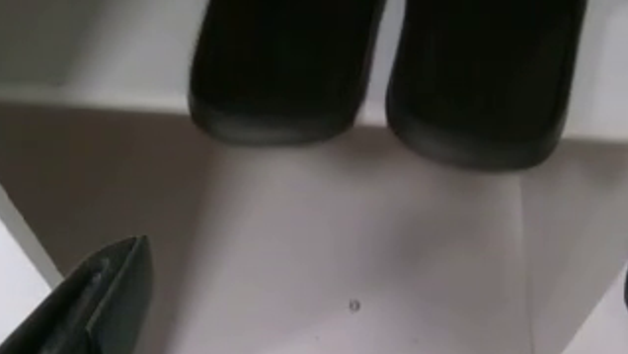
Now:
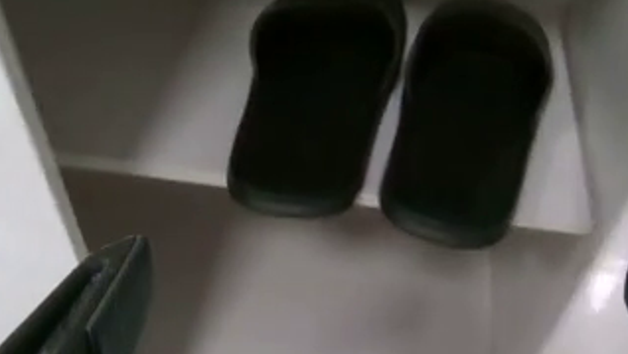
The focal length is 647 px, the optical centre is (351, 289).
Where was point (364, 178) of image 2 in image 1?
[366, 89]
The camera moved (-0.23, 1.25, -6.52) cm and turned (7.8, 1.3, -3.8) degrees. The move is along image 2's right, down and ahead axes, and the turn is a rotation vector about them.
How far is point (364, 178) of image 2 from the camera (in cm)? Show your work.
In image 1: (366, 89)
Lens distortion: small
Without the rotation = (366, 89) rotated by (-7.8, -1.3, 3.8) degrees = (361, 183)
Parallax in y = 183 - 178 = 5 px, too small to triangulate
Depth: about 31.4 cm
